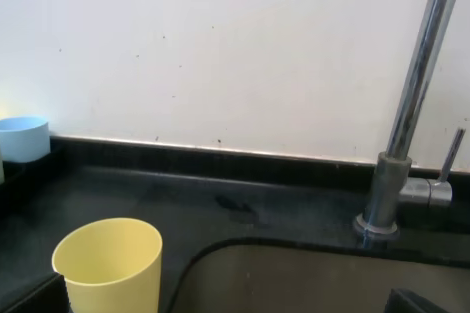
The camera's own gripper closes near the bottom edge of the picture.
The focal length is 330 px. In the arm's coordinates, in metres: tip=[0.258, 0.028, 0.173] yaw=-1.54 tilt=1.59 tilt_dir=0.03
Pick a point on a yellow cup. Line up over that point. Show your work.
Yellow cup: pixel (105, 258)
Where the gripper would land: below the picture
Error right in the picture ≈ -0.103 m
Error up in the picture ≈ 0.141 m
Picture right, in the arm's axes = (cos(yaw), sin(yaw)) = (cos(-1.54), sin(-1.54)) = (0.031, -1.000)
Picture up, in the arm's axes = (-sin(yaw), cos(yaw)) = (1.000, 0.031)
Move = error right · picture right + error up · picture up = -0.103 · (0.031, -1.000) + 0.141 · (1.000, 0.031) = (0.138, 0.107) m
Goal = tip + move = (0.258, 0.028) + (0.138, 0.107) = (0.396, 0.135) m
Length of the move = √(0.138² + 0.107²) = 0.175 m
Lined up before the move (within 0.02 m)? 0.175 ≥ 0.02, so no
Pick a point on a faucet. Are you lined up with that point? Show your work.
Faucet: pixel (397, 189)
Where the gripper would land: below the picture
Error right in the picture ≈ 0.194 m
Error up in the picture ≈ 0.262 m
Picture right, in the arm's axes = (cos(yaw), sin(yaw)) = (cos(-1.54), sin(-1.54)) = (0.031, -1.000)
Picture up, in the arm's axes = (-sin(yaw), cos(yaw)) = (1.000, 0.031)
Move = error right · picture right + error up · picture up = 0.194 · (0.031, -1.000) + 0.262 · (1.000, 0.031) = (0.268, -0.186) m
Goal = tip + move = (0.258, 0.028) + (0.268, -0.186) = (0.526, -0.158) m
Length of the move = √(0.268² + (-0.186)²) = 0.326 m
Lined up (within 0.02 m)? 0.326 ≥ 0.02, so no
